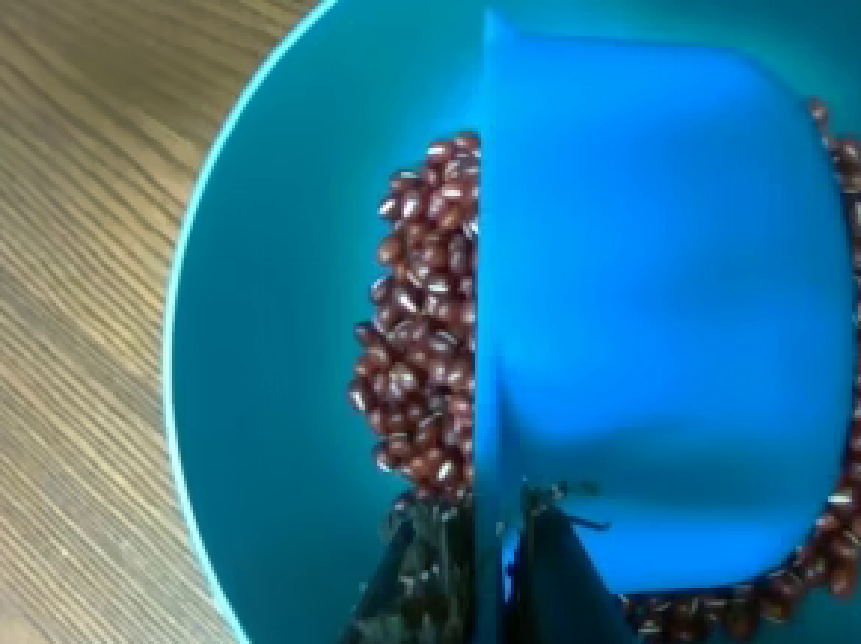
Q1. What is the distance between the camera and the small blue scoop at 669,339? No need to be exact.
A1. 11 centimetres.

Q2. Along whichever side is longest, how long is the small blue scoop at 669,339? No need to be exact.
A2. 7 centimetres.

